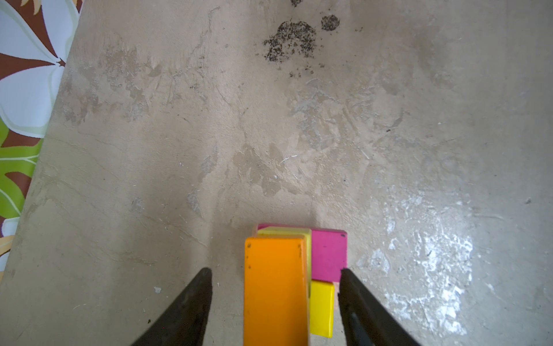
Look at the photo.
Measured in 3D, the distance from the worn beige table near (269, 120) to the spot at (129, 274) is 8 in.
From the viewpoint of this photo, the small yellow wooden cube near (321, 308) is 5 in away.
The distance between the lens and the magenta wooden brick near (329, 254) is 5 in.
Of the worn beige table near (269, 120) and the orange rectangular wooden brick near (275, 290), the one with the larger depth is the worn beige table.
